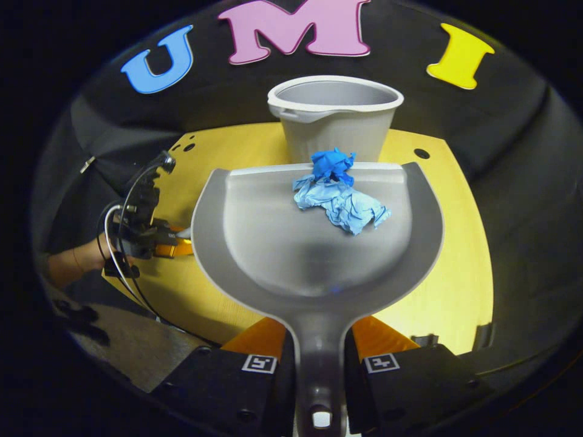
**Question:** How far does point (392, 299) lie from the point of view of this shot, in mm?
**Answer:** 102 mm

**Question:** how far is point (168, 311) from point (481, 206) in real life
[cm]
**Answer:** 96.8 cm

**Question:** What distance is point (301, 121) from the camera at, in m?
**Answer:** 0.222 m

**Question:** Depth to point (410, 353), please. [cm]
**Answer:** 5.4 cm

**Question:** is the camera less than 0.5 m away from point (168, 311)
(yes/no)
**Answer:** Yes

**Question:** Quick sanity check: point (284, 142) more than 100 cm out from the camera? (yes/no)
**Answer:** No

